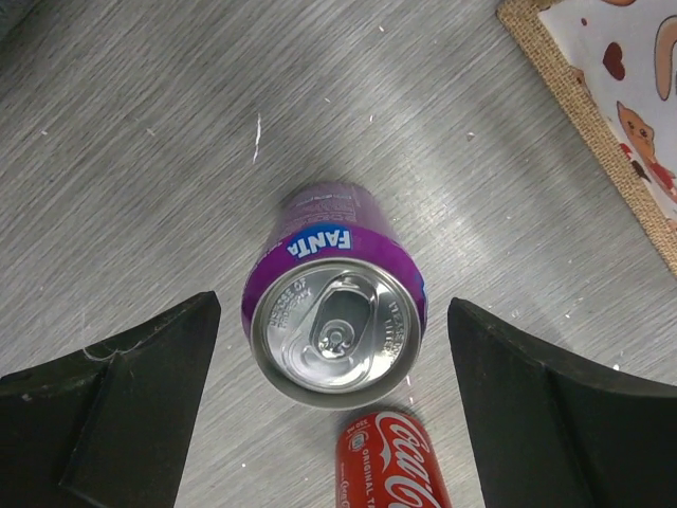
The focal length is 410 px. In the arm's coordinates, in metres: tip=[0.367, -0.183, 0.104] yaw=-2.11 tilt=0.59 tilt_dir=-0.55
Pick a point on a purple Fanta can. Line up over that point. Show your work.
Purple Fanta can: pixel (334, 309)
Where the gripper would land: (331, 303)
Offset right in the image ≈ 0.001 m
Offset up in the image ≈ 0.006 m
Image right, in the arm's axes = (cos(yaw), sin(yaw)) = (cos(-2.11), sin(-2.11)) = (-0.513, -0.858)
Image up, in the arm's axes = (-sin(yaw), cos(yaw)) = (0.858, -0.513)
Move = offset right * image right + offset up * image up = 0.001 * (-0.513, -0.858) + 0.006 * (0.858, -0.513) = (0.005, -0.004) m
New position = tip + move = (0.367, -0.183) + (0.005, -0.004) = (0.372, -0.187) m
Length of the move = sqrt(0.005^2 + (-0.004)^2) = 0.006 m
Lined up before moving (within 0.02 m)? 0.006 < 0.02, so yes
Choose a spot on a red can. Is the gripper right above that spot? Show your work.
Red can: pixel (386, 463)
Where the gripper would land: (331, 303)
Offset right in the image ≈ 0.031 m
Offset up in the image ≈ -0.114 m
Image right, in the arm's axes = (cos(yaw), sin(yaw)) = (cos(-2.11), sin(-2.11)) = (-0.513, -0.858)
Image up, in the arm's axes = (-sin(yaw), cos(yaw)) = (0.858, -0.513)
Move = offset right * image right + offset up * image up = 0.031 * (-0.513, -0.858) + (-0.114) * (0.858, -0.513) = (-0.114, 0.032) m
New position = tip + move = (0.367, -0.183) + (-0.114, 0.032) = (0.253, -0.151) m
Length of the move = sqrt((-0.114)^2 + 0.032^2) = 0.118 m
Lined up (within 0.02 m)? 0.118 >= 0.02, so no
